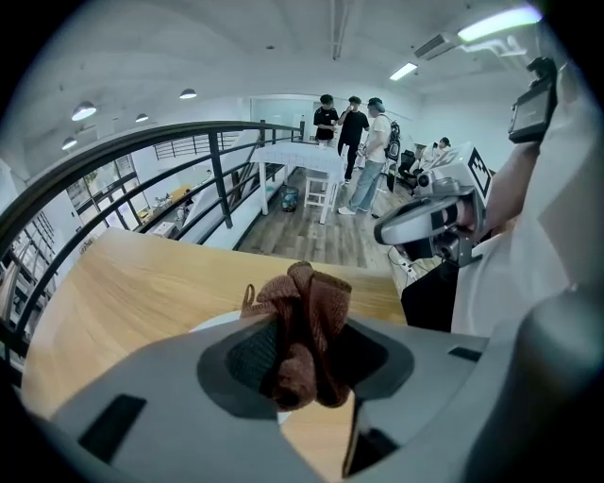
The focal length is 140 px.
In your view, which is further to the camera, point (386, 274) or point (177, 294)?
point (386, 274)

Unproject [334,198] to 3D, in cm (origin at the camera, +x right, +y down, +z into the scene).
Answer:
(42.1, -57.0, 183.9)

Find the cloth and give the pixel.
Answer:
(305, 324)

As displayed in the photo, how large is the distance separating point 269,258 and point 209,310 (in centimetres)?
11.6

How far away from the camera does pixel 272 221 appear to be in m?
1.60

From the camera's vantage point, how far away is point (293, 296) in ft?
0.29

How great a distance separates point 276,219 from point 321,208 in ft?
2.13

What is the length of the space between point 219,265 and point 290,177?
9.515 ft

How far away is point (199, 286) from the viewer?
0.566ft

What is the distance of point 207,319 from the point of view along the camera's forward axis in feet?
0.47

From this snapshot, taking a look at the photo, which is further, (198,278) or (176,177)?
(176,177)

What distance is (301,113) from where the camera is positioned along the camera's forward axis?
378.5cm

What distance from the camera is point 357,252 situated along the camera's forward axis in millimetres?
1350

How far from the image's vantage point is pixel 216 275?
19.0 centimetres

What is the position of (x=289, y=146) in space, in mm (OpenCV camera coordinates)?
(-161, -1106, 1485)

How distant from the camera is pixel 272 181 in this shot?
226.6 centimetres

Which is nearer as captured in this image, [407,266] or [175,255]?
[175,255]

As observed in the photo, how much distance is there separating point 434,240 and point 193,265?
1.229 feet
